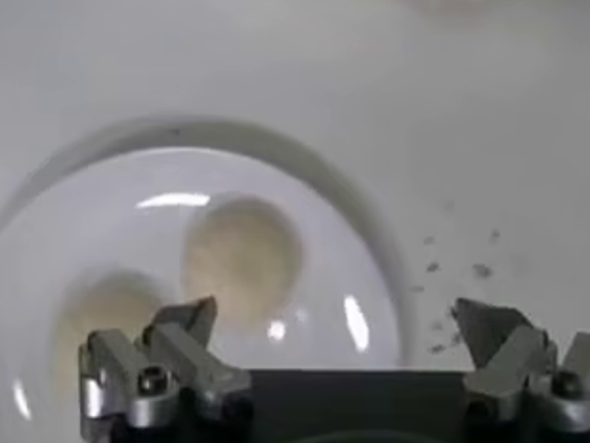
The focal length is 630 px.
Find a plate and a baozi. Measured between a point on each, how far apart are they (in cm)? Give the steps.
Plate: pixel (14, 287), depth ≈ 42.0 cm
Baozi: pixel (247, 253), depth ≈ 44.6 cm
Offset in the image plane ≈ 15.6 cm
Depth offset = 44.6 - 42.0 = 2.6 cm
Total distance = √(offset in the image plane² + depth offset²) = √(15.6² + 2.6²) = 15.8 cm
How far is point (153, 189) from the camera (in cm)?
43.2
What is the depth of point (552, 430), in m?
0.146
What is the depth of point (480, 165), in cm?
47.4
